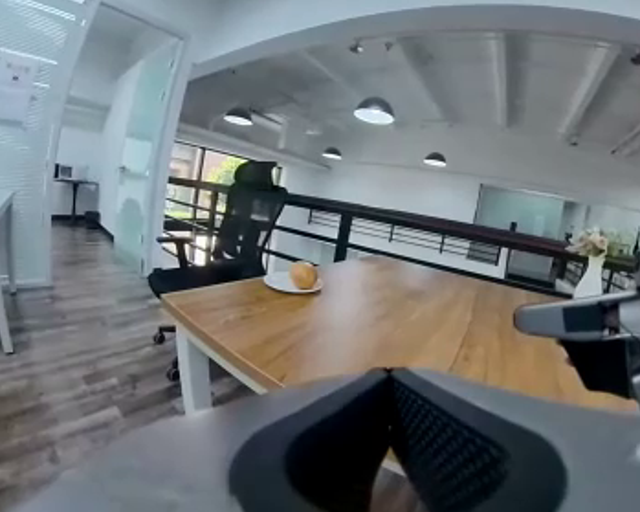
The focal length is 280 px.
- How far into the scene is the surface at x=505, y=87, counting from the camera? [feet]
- 11.3 feet
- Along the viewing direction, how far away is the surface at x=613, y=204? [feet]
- 12.5 feet
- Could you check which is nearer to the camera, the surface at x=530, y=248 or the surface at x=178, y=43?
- the surface at x=530, y=248
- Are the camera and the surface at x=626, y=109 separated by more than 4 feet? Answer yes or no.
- yes
